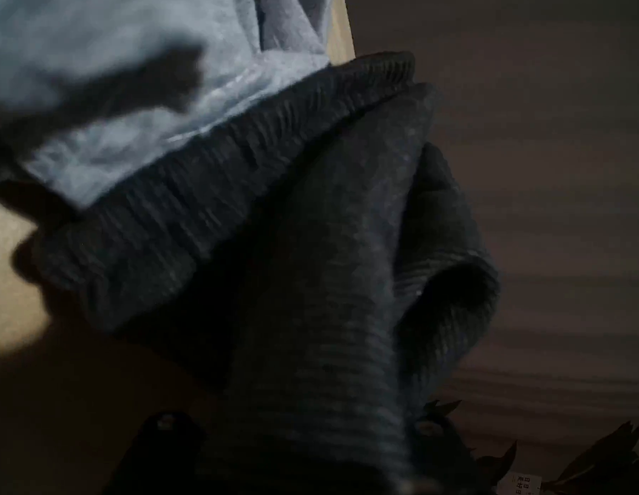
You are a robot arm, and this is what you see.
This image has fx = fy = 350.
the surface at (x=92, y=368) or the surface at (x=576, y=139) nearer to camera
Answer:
the surface at (x=92, y=368)
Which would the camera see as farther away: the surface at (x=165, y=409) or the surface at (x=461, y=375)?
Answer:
the surface at (x=461, y=375)
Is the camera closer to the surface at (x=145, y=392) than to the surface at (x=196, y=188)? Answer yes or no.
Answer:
no
